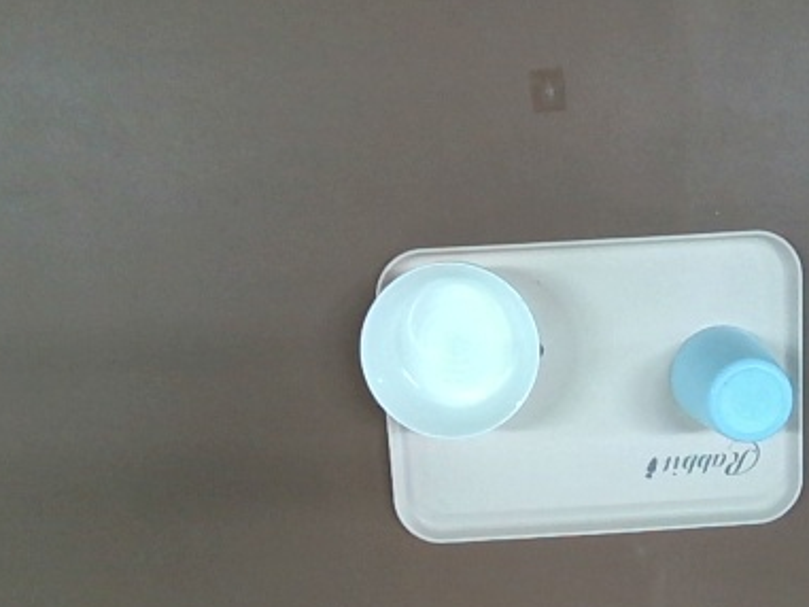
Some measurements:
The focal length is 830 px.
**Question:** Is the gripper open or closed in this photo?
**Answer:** Can't tell; no gripper is visible

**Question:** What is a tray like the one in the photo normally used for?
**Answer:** It is normally used for carrying or serving food and drinks.

**Question:** What would you say the width of the white bowl at x=451, y=351 is?
**Answer:** Roughly 11.9 centimeters.

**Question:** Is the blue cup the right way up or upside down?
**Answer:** The blue cup is upside down, with its base facing up.

